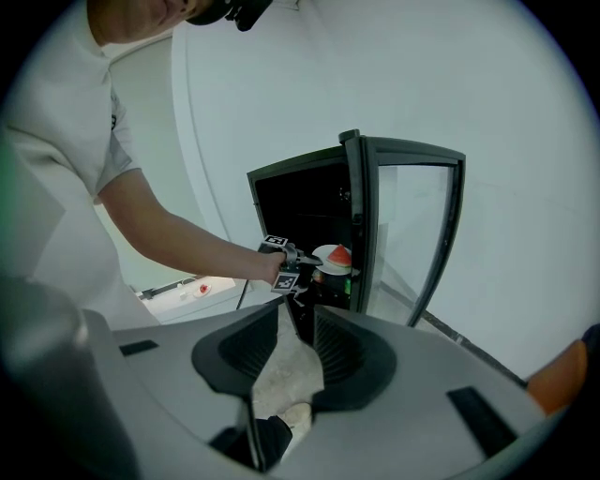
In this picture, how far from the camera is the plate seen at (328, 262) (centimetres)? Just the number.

45.0

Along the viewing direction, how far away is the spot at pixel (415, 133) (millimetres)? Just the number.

439

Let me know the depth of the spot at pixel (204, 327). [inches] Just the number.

2.4

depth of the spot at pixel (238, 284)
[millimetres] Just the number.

952

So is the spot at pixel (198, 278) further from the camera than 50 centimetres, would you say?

yes

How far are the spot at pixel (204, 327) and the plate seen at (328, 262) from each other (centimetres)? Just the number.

41.5

